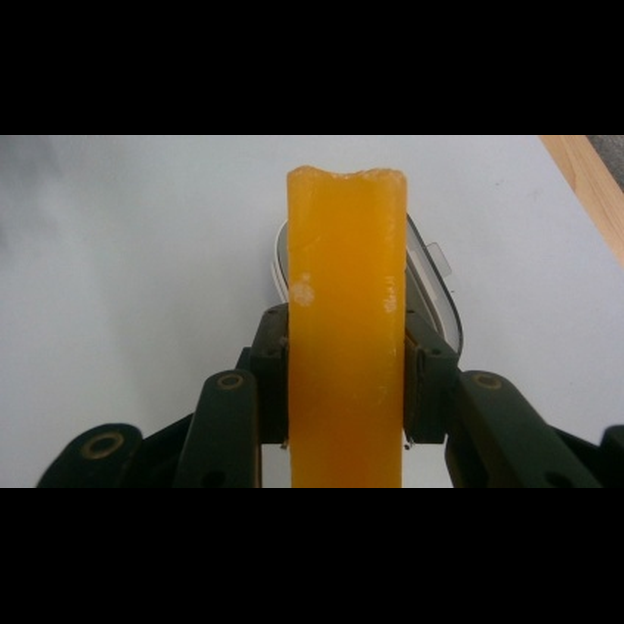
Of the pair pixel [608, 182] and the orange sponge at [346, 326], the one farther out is pixel [608, 182].
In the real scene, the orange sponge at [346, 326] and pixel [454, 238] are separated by 204 millimetres, point to point.
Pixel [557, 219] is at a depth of 250 millimetres.
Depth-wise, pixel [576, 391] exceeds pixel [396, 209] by 148 millimetres.
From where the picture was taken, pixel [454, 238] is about 245 millimetres away.
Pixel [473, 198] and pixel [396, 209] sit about 216 millimetres from each other.
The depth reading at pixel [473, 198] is 252 millimetres.
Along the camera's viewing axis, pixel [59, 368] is 220 millimetres out.
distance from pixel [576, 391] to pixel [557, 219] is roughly 132 millimetres
